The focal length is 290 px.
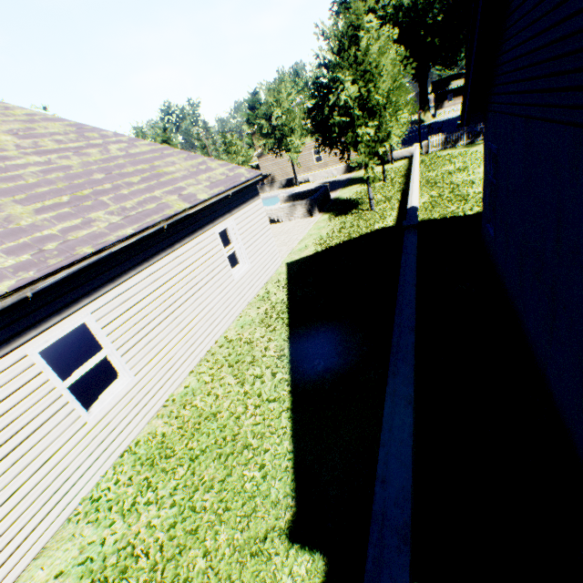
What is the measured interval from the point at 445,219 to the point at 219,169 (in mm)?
8320

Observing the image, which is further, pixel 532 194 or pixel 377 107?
pixel 377 107

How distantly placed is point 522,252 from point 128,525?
24.5 feet

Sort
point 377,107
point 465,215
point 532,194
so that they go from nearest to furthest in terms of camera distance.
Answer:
point 532,194 < point 465,215 < point 377,107

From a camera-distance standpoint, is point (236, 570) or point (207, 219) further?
point (207, 219)

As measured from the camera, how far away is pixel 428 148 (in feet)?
88.7

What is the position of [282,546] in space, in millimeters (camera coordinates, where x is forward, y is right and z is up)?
(3473, -103, -3033)

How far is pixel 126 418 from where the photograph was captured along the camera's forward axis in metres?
5.56

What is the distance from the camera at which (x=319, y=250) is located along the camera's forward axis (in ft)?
39.1

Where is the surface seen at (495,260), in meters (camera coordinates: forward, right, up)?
(7.09, 4.95, 0.74)

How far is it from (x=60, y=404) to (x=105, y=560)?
89.3 inches

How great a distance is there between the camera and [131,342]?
5.75 m

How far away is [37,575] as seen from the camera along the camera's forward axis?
4.01 meters

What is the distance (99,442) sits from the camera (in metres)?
5.11

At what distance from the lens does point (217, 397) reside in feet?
19.8

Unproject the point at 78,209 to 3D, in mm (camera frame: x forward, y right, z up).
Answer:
(5555, -4053, 1571)

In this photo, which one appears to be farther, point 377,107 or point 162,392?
point 377,107

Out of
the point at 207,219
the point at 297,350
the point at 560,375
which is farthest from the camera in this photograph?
the point at 207,219

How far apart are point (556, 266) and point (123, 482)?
7.21 metres

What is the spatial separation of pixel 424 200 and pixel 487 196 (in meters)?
6.84

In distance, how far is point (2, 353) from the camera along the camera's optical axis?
4.03 m

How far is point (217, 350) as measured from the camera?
7629mm

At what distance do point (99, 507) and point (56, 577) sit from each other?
840 mm
